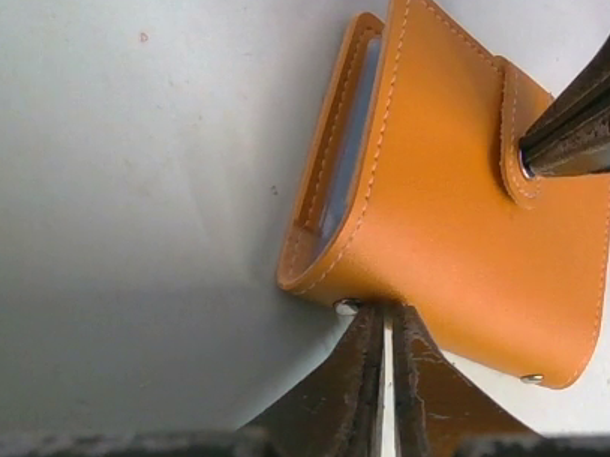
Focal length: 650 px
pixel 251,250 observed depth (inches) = 6
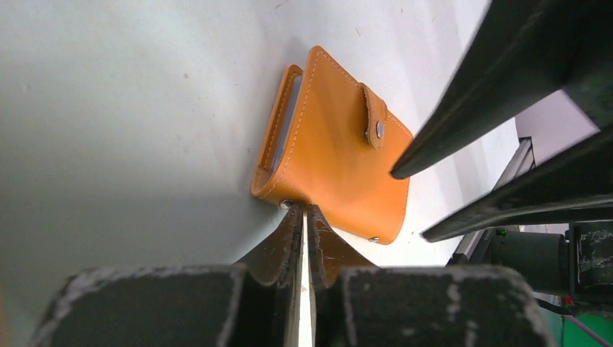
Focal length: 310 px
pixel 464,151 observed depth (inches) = 13
